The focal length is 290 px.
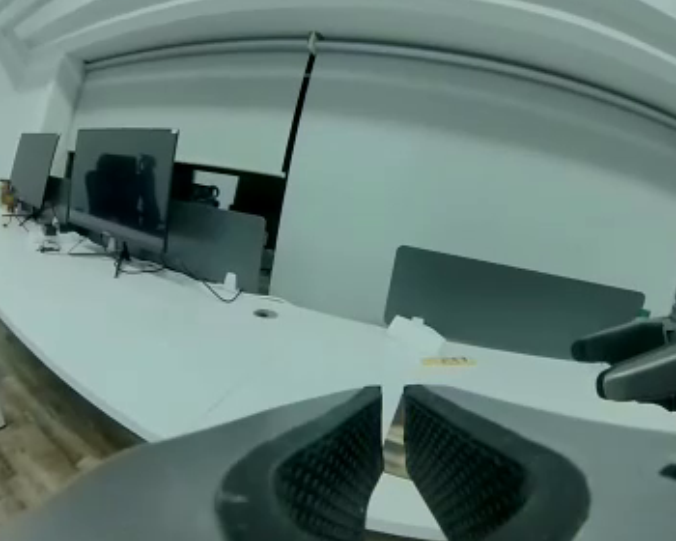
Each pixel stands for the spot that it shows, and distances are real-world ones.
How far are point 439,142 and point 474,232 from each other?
369mm

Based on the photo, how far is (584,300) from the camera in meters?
0.672

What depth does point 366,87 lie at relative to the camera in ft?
3.382

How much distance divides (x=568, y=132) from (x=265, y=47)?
1349 mm

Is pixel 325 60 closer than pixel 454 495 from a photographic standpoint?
No

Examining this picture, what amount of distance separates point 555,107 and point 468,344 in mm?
966

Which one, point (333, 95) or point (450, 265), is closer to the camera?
point (450, 265)

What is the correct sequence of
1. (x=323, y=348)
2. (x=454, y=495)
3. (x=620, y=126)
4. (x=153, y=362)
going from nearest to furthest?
(x=454, y=495)
(x=153, y=362)
(x=323, y=348)
(x=620, y=126)

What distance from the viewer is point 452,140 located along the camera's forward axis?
3.162 feet

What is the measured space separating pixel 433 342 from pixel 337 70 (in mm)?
1101

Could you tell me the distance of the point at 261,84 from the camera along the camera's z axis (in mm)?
1157

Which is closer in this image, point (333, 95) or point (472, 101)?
point (472, 101)

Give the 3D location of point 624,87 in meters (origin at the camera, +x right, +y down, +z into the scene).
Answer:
(1.101, -0.712, 0.676)

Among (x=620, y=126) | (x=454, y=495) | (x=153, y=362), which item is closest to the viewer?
(x=454, y=495)

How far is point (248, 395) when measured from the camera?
47.2 cm

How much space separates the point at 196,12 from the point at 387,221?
127.4 centimetres

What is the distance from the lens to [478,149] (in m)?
0.941

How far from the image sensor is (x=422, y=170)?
3.319ft

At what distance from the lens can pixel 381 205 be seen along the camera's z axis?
1.072 metres

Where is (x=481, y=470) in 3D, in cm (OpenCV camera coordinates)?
(3.4, 5.2, 6.1)

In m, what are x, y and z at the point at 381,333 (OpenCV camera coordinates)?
(0.120, 0.180, 0.819)

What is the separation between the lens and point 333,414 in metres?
0.096

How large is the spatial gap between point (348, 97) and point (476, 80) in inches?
20.22
